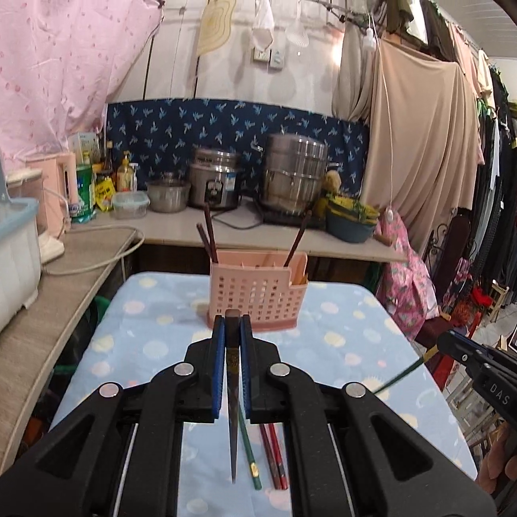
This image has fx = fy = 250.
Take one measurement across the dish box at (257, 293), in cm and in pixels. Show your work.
True size ~ 15.6 cm
Endpoints: (256, 330), (259, 251)
Size in pixels = sqrt((259 - 256)**2 + (330 - 251)**2) = 79 px
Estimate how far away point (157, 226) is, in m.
0.819
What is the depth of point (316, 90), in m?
1.136
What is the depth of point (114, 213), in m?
0.898
